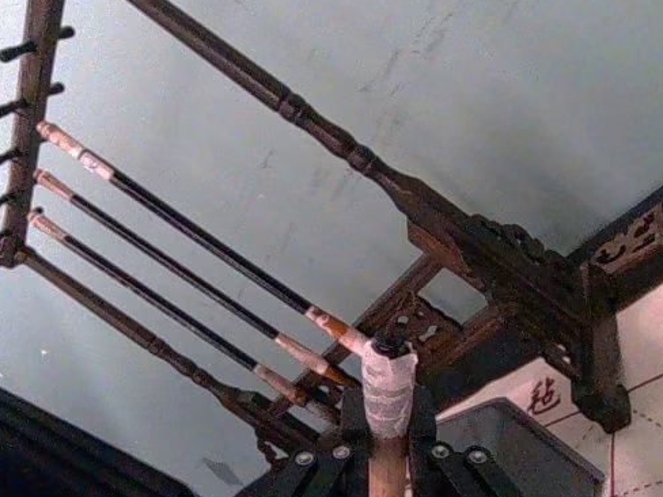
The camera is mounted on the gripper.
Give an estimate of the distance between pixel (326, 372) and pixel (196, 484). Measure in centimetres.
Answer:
71.0 cm
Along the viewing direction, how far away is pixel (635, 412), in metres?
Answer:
0.228 m
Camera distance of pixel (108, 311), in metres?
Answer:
0.409 m
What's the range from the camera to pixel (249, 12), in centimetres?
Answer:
34.9 cm
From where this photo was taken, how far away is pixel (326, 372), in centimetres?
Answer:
34.6 cm
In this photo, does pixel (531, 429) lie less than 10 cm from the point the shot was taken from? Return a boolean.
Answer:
false
